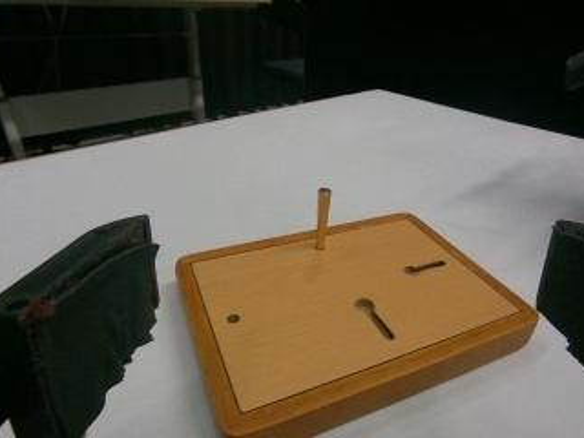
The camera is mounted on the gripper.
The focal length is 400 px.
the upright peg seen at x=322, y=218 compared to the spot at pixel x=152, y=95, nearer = upright peg seen at x=322, y=218
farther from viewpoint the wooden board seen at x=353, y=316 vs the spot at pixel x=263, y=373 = wooden board seen at x=353, y=316
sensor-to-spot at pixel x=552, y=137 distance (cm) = 53.4
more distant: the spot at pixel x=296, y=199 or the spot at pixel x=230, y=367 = spot at pixel x=296, y=199
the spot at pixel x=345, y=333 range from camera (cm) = 19.0
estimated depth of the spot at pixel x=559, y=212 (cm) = 34.3
